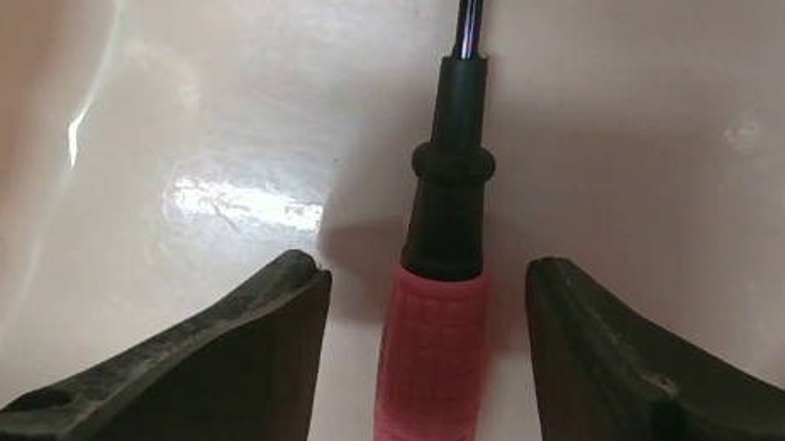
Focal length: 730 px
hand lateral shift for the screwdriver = Right: 0.002 m
